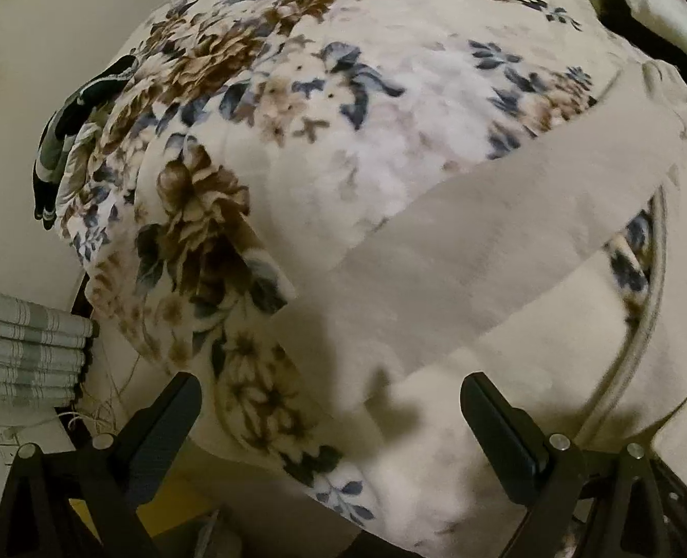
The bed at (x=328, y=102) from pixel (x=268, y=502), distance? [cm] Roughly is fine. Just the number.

79

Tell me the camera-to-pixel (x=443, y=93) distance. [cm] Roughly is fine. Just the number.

21

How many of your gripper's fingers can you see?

Two

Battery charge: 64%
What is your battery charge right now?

64%

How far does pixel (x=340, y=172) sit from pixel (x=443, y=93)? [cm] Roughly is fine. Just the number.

11

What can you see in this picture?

A cream cover with brown and blue flowers is spread out in front of my gripper, with a strip of plain beige cloth lying across it.

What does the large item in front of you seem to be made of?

It seems to be made of soft fabric.

